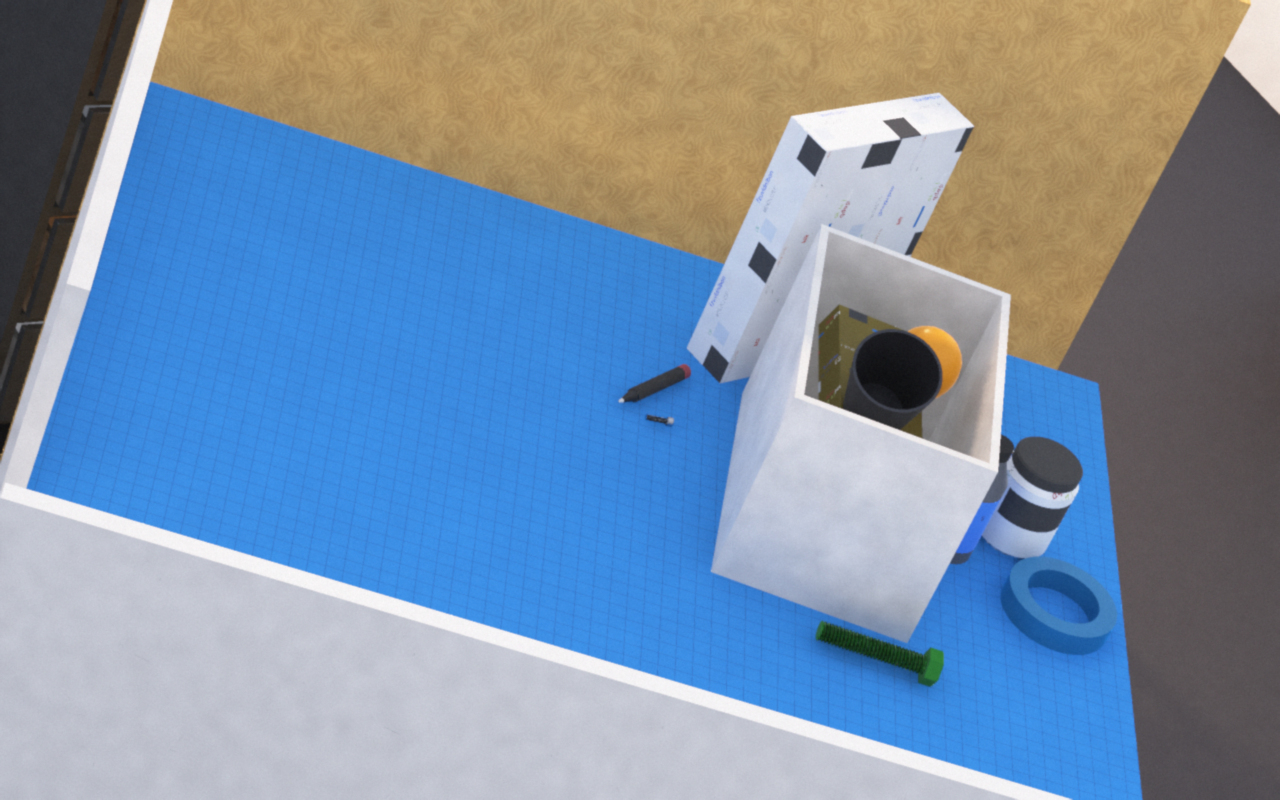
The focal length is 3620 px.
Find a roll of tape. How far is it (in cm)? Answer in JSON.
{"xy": [1048, 624], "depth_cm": 350.0}
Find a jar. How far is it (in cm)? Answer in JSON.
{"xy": [1034, 497], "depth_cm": 355.5}
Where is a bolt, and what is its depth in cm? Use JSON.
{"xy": [885, 652], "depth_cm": 338.4}
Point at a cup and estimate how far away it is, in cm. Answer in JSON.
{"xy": [892, 378], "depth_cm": 344.5}
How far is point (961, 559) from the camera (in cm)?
356.3
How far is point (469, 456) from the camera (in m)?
3.430
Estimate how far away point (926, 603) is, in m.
3.410
